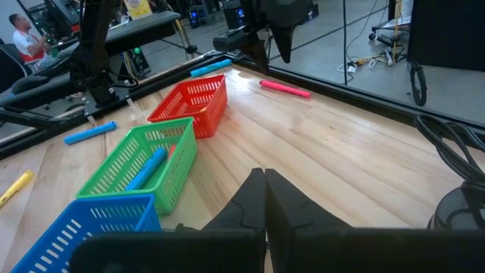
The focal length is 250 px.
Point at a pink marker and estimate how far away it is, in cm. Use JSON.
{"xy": [267, 83], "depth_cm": 52.9}
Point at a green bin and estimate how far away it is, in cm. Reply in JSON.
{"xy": [150, 136], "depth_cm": 40.8}
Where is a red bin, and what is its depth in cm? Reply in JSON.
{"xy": [195, 99], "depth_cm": 53.5}
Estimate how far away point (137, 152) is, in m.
0.400
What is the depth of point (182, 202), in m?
0.317
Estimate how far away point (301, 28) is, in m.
4.195
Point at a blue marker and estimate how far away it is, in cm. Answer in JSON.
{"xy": [76, 137], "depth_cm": 55.7}
